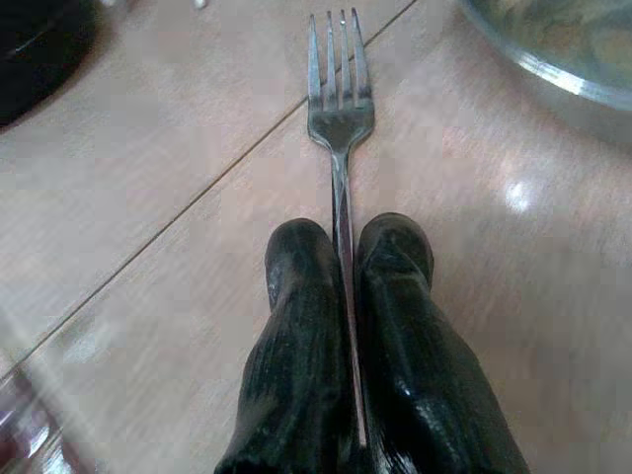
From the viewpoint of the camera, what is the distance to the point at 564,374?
87mm

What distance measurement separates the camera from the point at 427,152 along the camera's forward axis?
4.65 inches

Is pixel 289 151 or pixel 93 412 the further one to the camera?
pixel 289 151

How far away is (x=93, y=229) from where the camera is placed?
0.423 ft

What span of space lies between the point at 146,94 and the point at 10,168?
0.197 ft

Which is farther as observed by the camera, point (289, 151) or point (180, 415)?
point (289, 151)

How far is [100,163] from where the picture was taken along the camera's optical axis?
5.65 inches

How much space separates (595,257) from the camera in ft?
0.318

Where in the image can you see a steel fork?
[340, 108]

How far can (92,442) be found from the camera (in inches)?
3.81

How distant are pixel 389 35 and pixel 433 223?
79mm

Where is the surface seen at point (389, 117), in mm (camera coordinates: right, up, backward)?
(22, 38, -127)

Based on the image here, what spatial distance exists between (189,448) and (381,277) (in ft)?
0.202

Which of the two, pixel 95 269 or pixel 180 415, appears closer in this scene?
pixel 180 415

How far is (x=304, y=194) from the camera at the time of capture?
0.119 meters

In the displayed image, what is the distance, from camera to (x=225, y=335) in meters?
0.102

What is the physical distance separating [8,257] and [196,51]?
104mm

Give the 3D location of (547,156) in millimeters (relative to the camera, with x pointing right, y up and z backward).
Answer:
(64, 22, -111)
